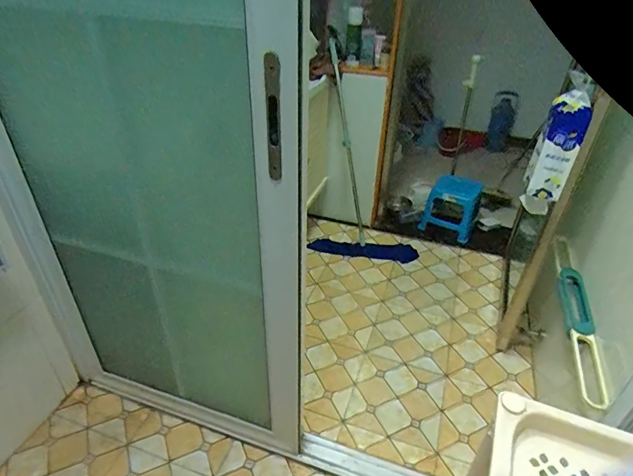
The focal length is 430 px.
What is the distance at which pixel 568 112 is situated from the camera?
113.8 centimetres

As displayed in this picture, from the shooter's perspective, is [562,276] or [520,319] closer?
[562,276]

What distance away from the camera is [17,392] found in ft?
5.112

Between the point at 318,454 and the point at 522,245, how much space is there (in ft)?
4.479

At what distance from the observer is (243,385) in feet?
4.634

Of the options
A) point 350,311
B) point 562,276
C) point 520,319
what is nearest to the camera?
point 562,276

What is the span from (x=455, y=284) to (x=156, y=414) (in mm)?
1424

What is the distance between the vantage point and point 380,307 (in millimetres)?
2012

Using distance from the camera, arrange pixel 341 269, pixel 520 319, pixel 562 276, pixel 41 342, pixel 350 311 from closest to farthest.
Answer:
pixel 562 276 < pixel 41 342 < pixel 520 319 < pixel 350 311 < pixel 341 269

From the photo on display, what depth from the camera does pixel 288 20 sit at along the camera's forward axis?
0.656 meters

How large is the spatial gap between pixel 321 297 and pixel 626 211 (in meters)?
1.305

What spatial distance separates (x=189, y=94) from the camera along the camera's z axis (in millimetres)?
521

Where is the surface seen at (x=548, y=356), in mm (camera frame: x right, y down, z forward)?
(877, 449, 1610)

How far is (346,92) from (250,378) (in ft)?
4.420

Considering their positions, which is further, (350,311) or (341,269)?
(341,269)

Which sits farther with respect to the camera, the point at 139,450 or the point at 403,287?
the point at 403,287

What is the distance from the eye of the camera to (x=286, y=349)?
4.319 feet

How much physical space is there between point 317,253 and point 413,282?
56.1 cm

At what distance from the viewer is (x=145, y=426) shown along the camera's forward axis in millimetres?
1481

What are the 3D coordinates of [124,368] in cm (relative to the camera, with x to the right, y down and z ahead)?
(-69.1, 47.0, 153.4)

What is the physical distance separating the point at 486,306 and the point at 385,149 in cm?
92.7

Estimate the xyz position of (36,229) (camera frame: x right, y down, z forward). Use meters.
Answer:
(-0.806, -0.026, 1.223)

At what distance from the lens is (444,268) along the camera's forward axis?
2.184 m
